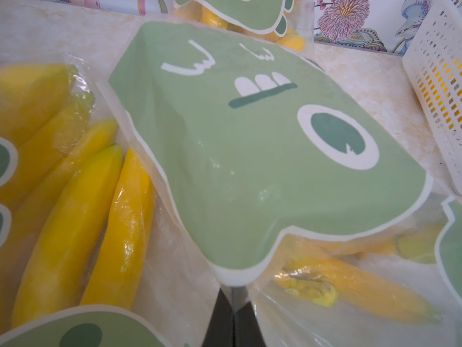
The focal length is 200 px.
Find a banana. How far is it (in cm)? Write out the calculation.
Location: (113, 283)
Endpoints: (107, 226), (148, 239)
Size in the image = sqrt((148 - 107)**2 + (239 - 226)**2) = 43 px
True size ~ 3.2 cm
Depth = focal length * true size / size in the image = 200 * 3.2 / 43 = 14.9 cm
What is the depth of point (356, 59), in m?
0.380
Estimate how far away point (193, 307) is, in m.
0.176
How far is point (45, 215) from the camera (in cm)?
15.4
